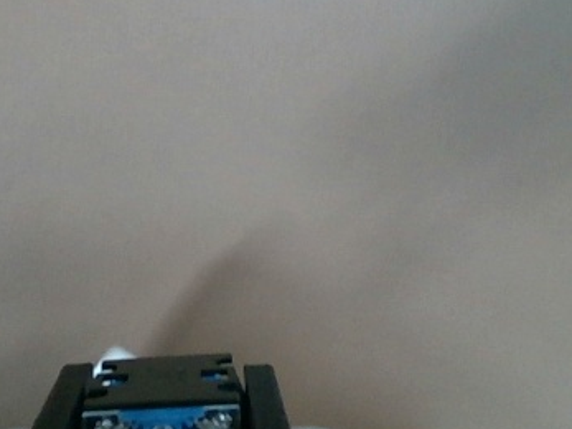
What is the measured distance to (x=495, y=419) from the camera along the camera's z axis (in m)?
0.36

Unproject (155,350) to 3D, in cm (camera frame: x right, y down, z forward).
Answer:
(-6.7, 6.9, 32.6)

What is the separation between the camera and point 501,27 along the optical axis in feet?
1.02

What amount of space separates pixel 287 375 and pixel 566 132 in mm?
184

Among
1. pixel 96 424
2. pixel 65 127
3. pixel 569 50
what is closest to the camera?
pixel 96 424

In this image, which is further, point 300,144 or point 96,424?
point 300,144

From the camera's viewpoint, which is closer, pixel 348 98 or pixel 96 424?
pixel 96 424

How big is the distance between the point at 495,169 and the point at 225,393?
0.23 metres

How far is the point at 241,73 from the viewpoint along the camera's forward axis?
302 millimetres

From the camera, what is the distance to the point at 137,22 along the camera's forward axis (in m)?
0.29

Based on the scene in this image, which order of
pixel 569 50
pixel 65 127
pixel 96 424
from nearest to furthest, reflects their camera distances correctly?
pixel 96 424, pixel 65 127, pixel 569 50

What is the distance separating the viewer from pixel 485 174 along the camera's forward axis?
327 mm

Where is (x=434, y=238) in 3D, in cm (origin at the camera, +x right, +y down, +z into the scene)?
(7.3, 1.1, 33.1)

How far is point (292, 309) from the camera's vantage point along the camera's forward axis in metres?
0.33

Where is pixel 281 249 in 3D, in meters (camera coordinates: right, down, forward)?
(-0.003, 0.017, 0.323)

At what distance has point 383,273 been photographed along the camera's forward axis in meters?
0.33

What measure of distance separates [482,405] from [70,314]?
218 mm

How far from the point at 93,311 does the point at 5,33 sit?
142 millimetres

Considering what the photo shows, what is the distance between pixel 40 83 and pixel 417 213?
0.20 metres

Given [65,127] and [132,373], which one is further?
[65,127]

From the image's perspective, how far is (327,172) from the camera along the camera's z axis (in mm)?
317

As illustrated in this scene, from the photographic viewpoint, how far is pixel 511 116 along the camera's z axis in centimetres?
32.2

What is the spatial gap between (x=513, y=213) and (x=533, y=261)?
27mm
